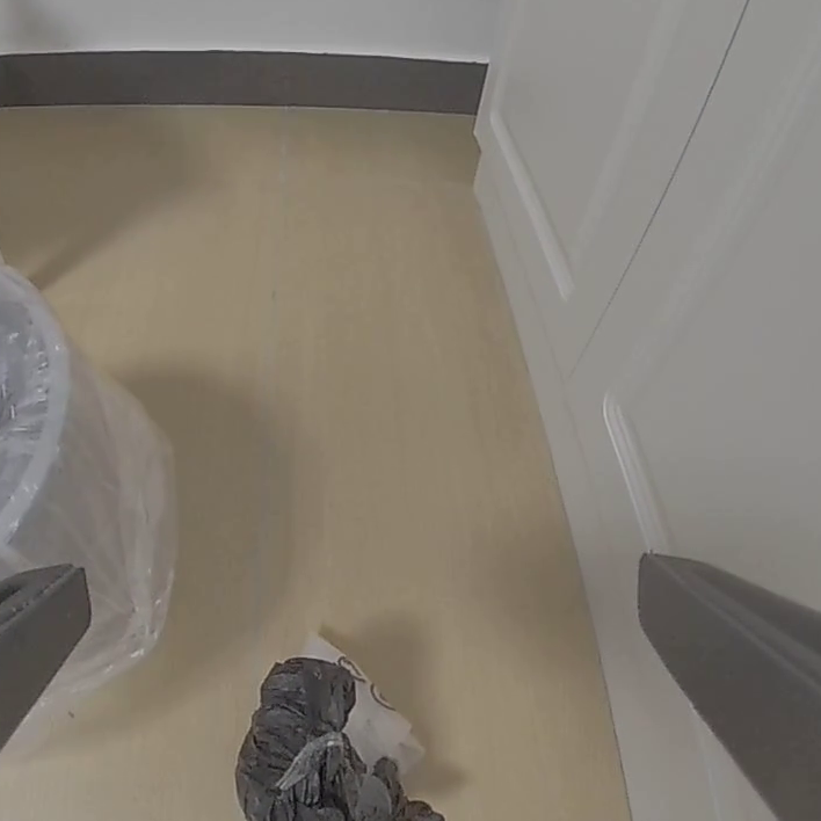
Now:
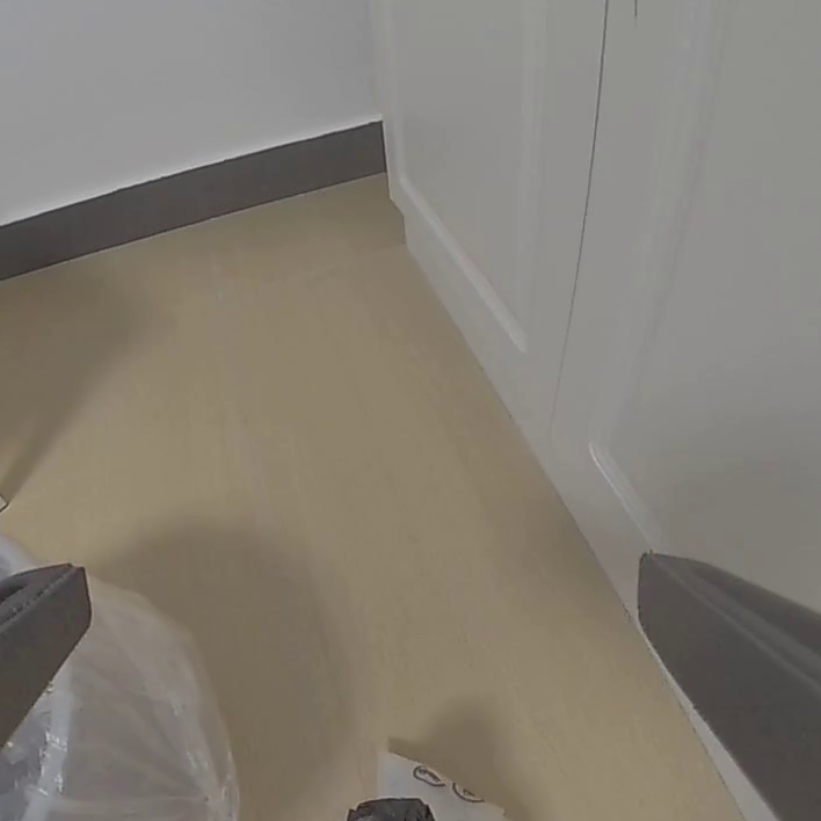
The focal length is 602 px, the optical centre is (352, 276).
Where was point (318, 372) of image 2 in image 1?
[355, 271]
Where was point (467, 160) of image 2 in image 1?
[568, 104]
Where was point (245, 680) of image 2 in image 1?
[201, 527]
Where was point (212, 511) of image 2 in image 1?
[218, 365]
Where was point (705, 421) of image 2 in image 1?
[733, 387]
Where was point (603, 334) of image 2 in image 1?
[655, 289]
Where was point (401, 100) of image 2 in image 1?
[517, 38]
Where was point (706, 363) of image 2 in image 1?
[752, 328]
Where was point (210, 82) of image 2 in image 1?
out of view
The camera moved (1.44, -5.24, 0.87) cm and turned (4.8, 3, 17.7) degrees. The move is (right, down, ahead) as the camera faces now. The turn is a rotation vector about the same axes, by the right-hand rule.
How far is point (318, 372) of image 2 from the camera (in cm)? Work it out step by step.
Match in image 1: (355, 271)
Lens distortion: small
With the camera's turn undone = (355, 271) rotated by (-4.8, -3, -17.7) degrees = (330, 325)
Parallax in y = 325 - 372 = -47 px
Pixels from centre = 325 - 276 = 49 px
Depth = (focal length * move down - pixels from centre * move ahead) / parallax = (602 * (-5.24) - 49 * 0.87) / (-47) = (-3154.48 - 42.63) / (-47) = -3197.11 / (-47) = 68.0 cm
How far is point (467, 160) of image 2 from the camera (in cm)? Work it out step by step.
Match in image 1: (568, 104)
Lens distortion: too large to triangulate
Estimated depth ~ 49.0 cm
